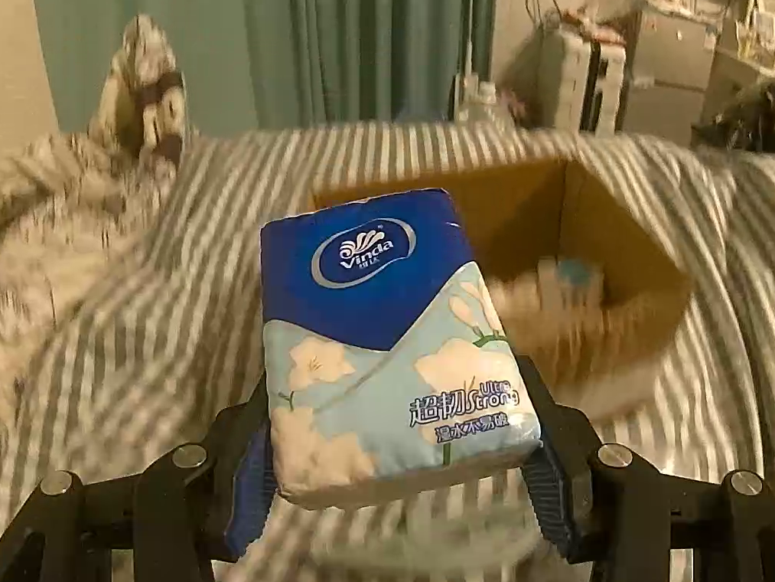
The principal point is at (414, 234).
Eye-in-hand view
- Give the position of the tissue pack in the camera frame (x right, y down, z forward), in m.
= (-0.001, 0.027, 0.090)
